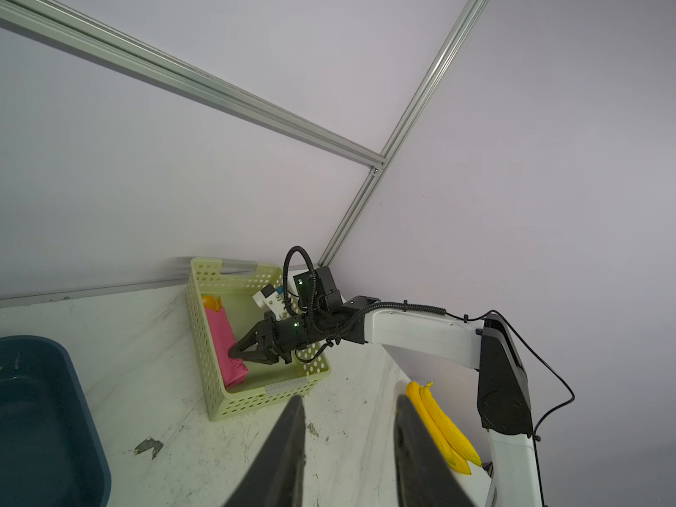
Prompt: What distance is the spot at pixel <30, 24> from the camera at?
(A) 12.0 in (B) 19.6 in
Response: (A)

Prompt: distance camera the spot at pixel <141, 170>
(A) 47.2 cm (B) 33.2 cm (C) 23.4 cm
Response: (A)

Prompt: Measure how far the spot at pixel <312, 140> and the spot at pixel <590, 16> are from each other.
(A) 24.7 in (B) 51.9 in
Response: (A)

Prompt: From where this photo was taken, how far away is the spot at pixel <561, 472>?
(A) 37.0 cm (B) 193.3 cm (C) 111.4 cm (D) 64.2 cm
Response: (D)

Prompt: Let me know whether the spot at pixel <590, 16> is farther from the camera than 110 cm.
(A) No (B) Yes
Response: (A)

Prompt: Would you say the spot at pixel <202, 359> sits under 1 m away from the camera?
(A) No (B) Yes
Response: (B)

